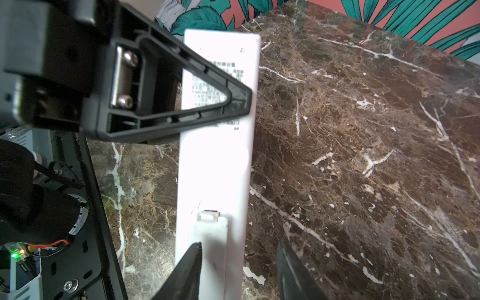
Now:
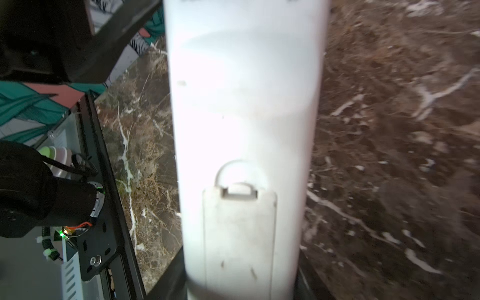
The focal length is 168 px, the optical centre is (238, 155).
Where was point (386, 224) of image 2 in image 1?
[349, 248]
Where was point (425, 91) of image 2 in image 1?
[368, 158]
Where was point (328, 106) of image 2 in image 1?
[309, 156]
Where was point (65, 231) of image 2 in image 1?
[22, 251]
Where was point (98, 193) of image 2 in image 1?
[82, 208]
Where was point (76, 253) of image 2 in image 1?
[36, 278]
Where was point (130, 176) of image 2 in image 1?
[122, 193]
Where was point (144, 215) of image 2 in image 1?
[136, 235]
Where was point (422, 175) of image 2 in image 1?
[369, 214]
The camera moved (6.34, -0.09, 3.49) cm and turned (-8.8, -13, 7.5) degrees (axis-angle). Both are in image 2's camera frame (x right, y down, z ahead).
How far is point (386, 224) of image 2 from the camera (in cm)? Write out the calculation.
Match in image 1: (349, 248)
Lens distortion: small, but non-square pixels can throw off triangulation
Depth ≈ 14.8 cm
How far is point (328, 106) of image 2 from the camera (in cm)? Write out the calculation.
Match in image 1: (309, 156)
Lens distortion: small
Without the rotation = (309, 156) rotated by (8.8, 13, -7.5) degrees = (359, 115)
Shift in x = 359 - 328 = 31 px
Pixels from centre = 359 - 238 = 121 px
Depth = (focal length · move right - pixels from centre · move ahead) / shift = (168 · 6.34 - 121 · 3.49) / 31 = (1065.12 - 422.29) / 31 = 642.83 / 31 = 20.7 cm
